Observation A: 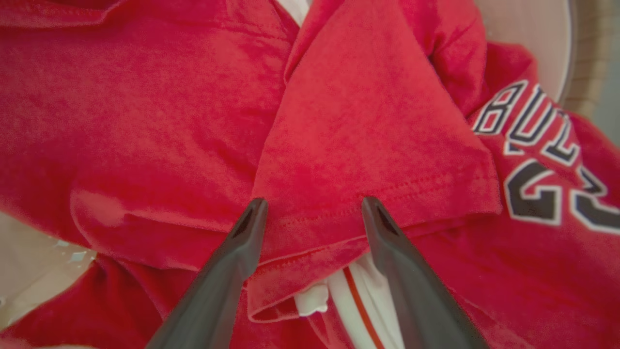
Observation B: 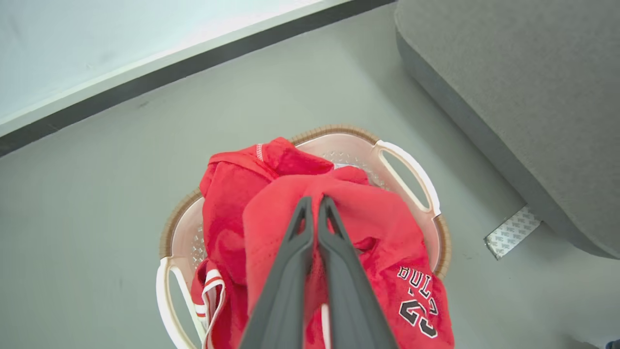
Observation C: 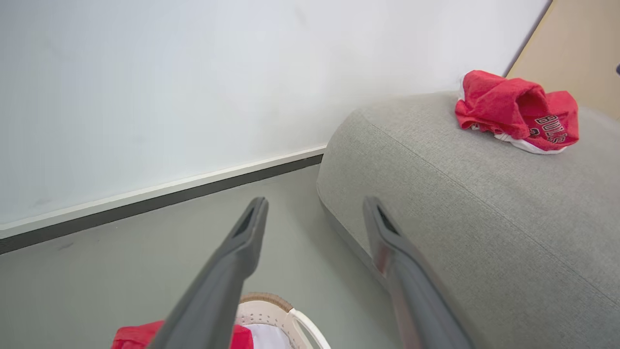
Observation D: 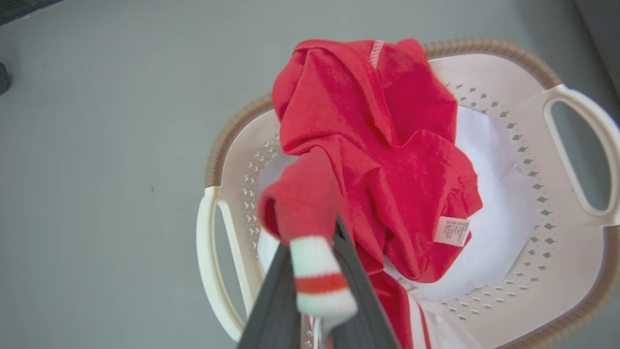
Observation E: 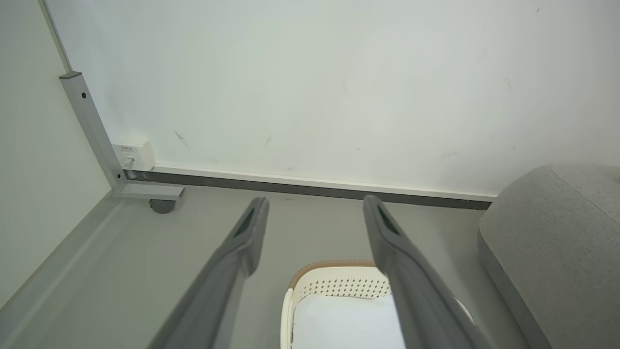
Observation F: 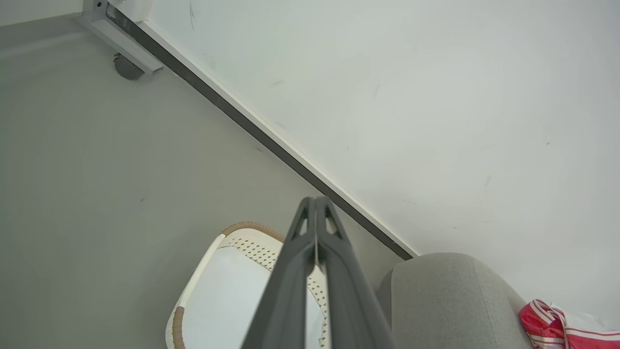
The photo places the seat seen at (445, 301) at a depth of fifty-four centimetres.
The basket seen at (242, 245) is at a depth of forty-seven centimetres.
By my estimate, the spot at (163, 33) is sixty-three centimetres from the camera.
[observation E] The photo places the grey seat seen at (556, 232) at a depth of forty-three centimetres.
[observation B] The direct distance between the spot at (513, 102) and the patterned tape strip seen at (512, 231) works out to twenty-five centimetres.
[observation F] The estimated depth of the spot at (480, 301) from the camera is fifty-one centimetres.
